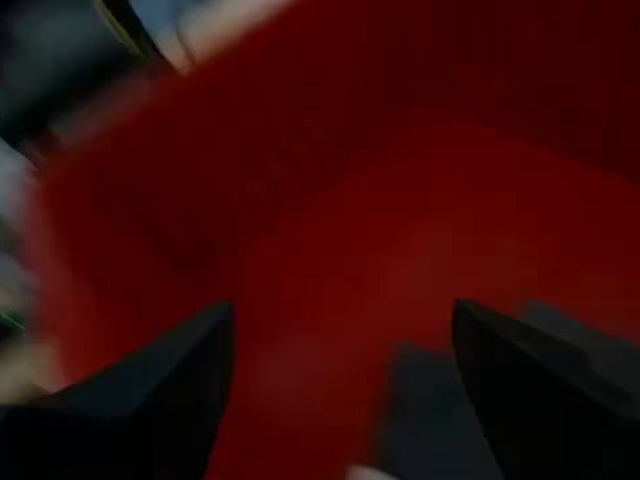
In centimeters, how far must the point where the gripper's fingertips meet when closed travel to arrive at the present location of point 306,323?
31.2

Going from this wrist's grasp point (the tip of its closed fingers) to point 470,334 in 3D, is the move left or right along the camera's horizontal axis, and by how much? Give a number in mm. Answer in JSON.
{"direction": "right", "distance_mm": 27}

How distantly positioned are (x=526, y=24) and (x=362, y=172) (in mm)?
216

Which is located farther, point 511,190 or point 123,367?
point 511,190

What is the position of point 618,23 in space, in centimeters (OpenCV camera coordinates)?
(20.1, -14.6, 29.6)

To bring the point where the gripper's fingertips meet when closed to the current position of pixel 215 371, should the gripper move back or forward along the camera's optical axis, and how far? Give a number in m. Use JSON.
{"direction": "back", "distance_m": 0.022}

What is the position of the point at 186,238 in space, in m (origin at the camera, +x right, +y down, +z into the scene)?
(-0.143, -0.002, 0.456)

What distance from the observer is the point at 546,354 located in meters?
0.07

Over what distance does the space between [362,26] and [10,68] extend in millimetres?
788

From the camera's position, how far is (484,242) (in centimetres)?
40.0

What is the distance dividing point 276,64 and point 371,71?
121mm

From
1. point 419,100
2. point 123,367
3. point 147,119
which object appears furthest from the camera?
point 419,100

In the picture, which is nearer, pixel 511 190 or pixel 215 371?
pixel 215 371

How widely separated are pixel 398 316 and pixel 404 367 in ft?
0.16

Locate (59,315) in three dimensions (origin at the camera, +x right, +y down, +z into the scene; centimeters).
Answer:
(-14.2, 4.1, 22.8)

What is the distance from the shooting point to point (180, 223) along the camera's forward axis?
444 millimetres

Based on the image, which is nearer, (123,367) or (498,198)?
(123,367)

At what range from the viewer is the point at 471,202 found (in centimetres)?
43.0

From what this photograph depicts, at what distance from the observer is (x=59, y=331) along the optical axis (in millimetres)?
219

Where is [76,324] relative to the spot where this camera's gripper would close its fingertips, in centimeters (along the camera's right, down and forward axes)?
(-13.8, 2.7, 11.7)

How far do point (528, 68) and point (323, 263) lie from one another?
0.26 m

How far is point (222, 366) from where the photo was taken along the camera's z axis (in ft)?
0.30

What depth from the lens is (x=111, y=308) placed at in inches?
10.95

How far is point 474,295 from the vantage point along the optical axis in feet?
1.22

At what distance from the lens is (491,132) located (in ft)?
1.51

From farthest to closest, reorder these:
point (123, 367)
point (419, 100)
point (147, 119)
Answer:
1. point (419, 100)
2. point (147, 119)
3. point (123, 367)

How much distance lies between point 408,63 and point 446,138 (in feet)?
0.31
